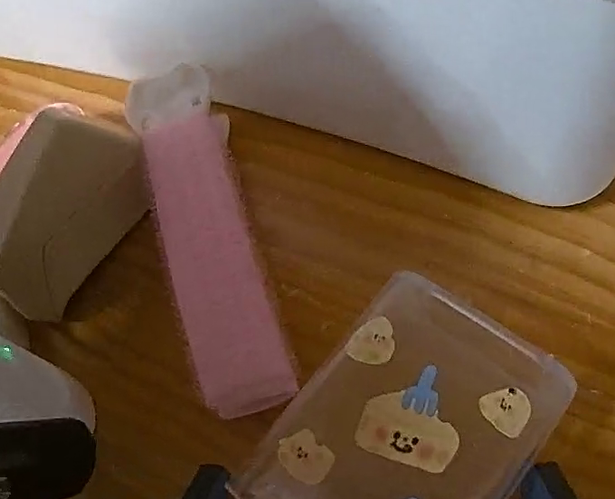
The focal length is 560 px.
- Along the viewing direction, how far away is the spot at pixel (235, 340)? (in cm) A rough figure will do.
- The z-distance from the camera to the spot at pixel (235, 340) is 12 cm.
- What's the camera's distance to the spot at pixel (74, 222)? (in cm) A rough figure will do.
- The camera is separated from the spot at pixel (74, 222) by 15 cm.
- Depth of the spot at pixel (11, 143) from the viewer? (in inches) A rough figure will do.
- The spot at pixel (11, 143) is at a depth of 7 in.
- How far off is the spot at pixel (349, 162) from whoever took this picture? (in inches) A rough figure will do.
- The range from the camera to the spot at pixel (349, 162) is 7 in.
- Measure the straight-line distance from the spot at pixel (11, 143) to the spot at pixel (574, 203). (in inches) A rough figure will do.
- A string stretched from the spot at pixel (11, 143) to the spot at pixel (574, 203) would measure 7 in.
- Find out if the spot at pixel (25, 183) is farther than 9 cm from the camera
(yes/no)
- Yes.
